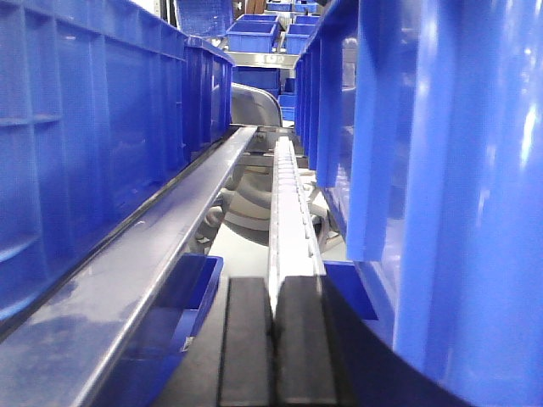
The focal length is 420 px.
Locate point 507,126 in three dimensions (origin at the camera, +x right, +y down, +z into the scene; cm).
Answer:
(5.9, -1.6, 10.5)

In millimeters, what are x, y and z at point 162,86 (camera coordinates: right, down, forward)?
(-108, -103, 421)

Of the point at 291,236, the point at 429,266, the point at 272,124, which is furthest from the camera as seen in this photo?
the point at 272,124

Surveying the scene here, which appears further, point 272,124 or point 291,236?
point 272,124

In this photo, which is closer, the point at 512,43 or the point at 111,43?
the point at 512,43

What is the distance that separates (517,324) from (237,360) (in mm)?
81

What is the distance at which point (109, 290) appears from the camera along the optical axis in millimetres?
214

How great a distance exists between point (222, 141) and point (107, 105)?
465 millimetres

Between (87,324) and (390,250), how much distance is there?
0.144 metres

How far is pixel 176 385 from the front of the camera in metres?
0.071

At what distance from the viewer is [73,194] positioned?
0.255 metres

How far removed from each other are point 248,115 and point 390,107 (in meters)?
0.906

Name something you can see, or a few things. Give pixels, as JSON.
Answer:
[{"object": "white strip", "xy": [289, 203]}]

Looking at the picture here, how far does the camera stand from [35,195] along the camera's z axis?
216 millimetres

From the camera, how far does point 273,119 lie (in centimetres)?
108.9

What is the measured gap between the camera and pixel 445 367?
0.464 ft

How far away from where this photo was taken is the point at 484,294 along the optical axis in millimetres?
120

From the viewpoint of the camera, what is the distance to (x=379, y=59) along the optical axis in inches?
7.74
